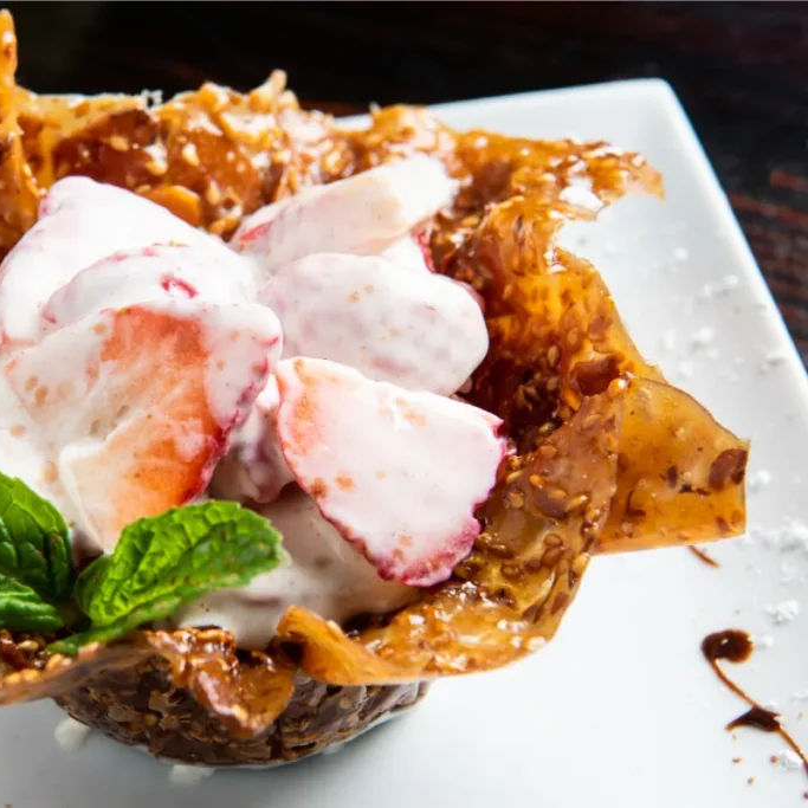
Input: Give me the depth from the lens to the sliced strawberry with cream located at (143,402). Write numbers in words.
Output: twenty-six centimetres
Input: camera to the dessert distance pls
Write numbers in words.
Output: twenty-six centimetres
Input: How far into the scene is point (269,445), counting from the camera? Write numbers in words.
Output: twenty-six centimetres
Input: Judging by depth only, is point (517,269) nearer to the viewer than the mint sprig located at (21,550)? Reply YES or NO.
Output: NO
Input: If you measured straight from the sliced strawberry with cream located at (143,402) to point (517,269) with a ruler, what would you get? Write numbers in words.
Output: seven centimetres
